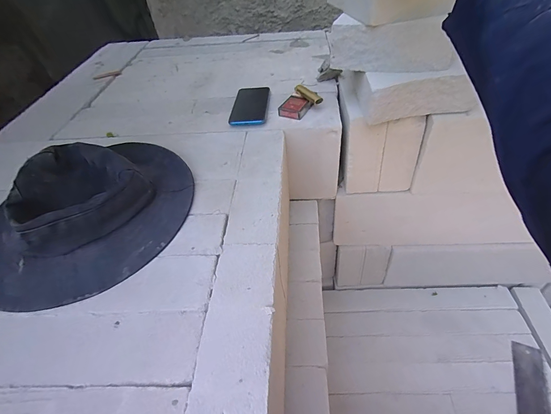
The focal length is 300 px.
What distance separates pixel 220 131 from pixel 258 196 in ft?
0.671

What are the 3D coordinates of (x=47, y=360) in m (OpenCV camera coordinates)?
(-0.236, 0.160, 0.318)

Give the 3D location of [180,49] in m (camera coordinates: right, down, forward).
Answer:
(-0.296, -0.493, 0.951)

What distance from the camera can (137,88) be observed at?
78.4 centimetres

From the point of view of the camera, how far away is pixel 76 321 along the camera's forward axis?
0.345 m

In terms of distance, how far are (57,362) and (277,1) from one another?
143.4cm

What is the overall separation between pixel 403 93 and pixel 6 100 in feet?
5.741

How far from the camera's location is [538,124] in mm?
234

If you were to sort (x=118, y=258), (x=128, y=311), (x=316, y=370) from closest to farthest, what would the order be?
(x=128, y=311) < (x=118, y=258) < (x=316, y=370)

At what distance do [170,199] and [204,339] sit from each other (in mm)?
223

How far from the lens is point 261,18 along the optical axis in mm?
1322

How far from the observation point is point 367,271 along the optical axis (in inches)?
35.83

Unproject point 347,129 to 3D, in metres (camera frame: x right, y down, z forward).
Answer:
(0.145, -0.155, 0.597)

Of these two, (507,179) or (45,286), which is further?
(45,286)

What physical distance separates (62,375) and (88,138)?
1.496 ft

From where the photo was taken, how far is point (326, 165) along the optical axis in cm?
65.1

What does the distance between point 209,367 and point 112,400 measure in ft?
0.299

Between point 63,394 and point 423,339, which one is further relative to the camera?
point 423,339

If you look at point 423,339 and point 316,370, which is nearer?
point 316,370

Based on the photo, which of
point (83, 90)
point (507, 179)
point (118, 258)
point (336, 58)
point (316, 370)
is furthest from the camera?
point (83, 90)

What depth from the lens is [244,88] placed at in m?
0.713

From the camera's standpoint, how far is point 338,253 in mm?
878

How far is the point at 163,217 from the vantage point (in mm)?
433
